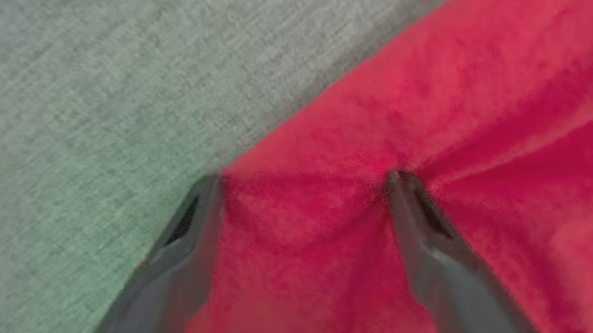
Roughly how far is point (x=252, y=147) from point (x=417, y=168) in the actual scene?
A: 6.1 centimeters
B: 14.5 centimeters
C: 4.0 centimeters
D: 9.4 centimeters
C
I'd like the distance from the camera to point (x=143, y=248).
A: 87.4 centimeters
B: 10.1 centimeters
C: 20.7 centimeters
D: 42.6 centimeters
B
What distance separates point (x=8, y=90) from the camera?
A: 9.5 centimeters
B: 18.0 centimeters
A
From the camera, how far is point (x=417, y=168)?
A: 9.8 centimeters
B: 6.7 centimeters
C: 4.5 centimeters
A
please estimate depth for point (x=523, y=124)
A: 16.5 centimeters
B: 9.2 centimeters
B
